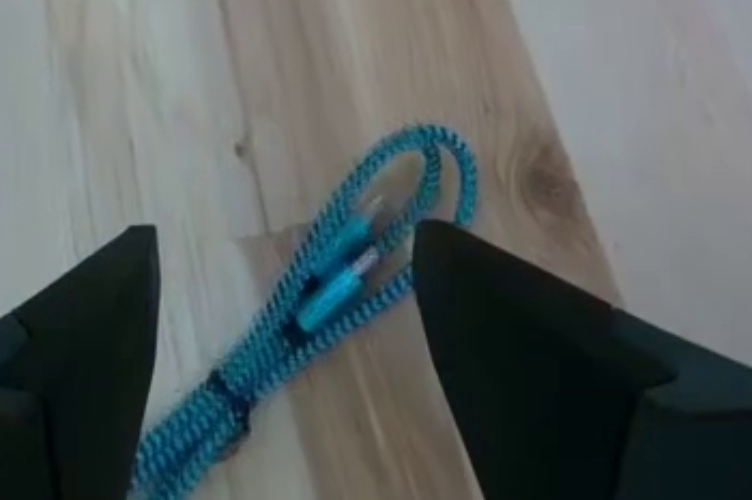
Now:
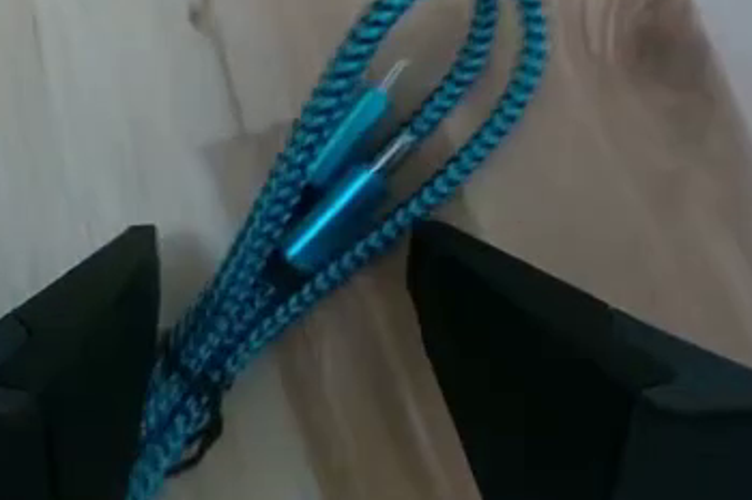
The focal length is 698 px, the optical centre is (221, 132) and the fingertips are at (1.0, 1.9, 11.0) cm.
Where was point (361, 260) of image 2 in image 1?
[348, 330]
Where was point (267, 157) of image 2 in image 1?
[285, 250]
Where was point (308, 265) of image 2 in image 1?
[311, 329]
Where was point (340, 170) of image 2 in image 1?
[331, 268]
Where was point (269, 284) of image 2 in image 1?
[285, 339]
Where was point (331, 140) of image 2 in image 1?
[332, 245]
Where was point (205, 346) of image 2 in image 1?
[241, 378]
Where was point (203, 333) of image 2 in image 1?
[240, 368]
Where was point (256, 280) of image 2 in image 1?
[274, 336]
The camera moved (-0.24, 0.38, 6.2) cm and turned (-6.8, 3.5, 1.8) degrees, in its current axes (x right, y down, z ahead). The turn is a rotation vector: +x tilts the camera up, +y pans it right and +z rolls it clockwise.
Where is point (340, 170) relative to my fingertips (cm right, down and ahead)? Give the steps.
Same point in image 1: (331, 268)
Lens distortion: small
With the camera's turn undone = (331, 268) rotated by (6.8, -3.5, -1.8) degrees = (289, 180)
Disparity in x = 289 − 340 = -51 px
Pixels from centre = 289 − 221 = 68 px
Depth = (focal length × move right − pixels from centre × move ahead) ÷ disparity = (698 × (-0.24) − 68 × 6.2) ÷ (-51) = (-167.52 − 421.6) ÷ (-51) = -589.12 ÷ (-51) = 11.6 cm
Right of the camera = (x − centre x) × depth ÷ focal length = (340 − 221) × 11.6 ÷ 698 = 2.0 cm
Down from the camera = (y − centre y) × depth ÷ focal length = (170 − 132) × 11.6 ÷ 698 = 0.6 cm
From the fingertips = (right, down, depth) − fingertips = (2.0, 0.6, 11.6) − (1.0, 1.9, 11.0) = (1.0, -1.3, 0.6) cm
Between the fingers? maybe
